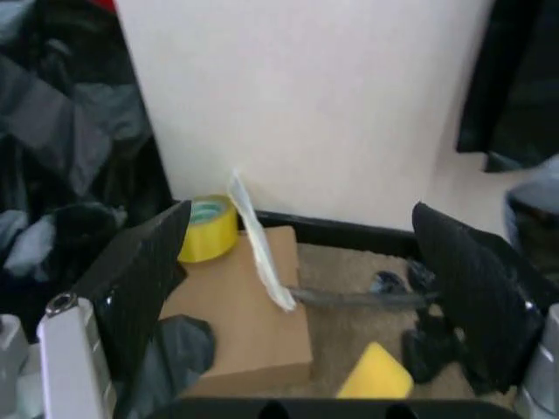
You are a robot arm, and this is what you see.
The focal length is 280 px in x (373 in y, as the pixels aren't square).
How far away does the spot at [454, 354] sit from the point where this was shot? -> roughly 17.2 in
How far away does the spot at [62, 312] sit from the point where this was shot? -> roughly 2.6 in
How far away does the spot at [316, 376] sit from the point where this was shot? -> roughly 16.5 in
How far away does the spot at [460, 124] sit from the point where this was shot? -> roughly 13.3 in
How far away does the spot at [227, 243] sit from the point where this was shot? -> roughly 17.9 in
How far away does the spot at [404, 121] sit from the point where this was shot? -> roughly 15.3 in
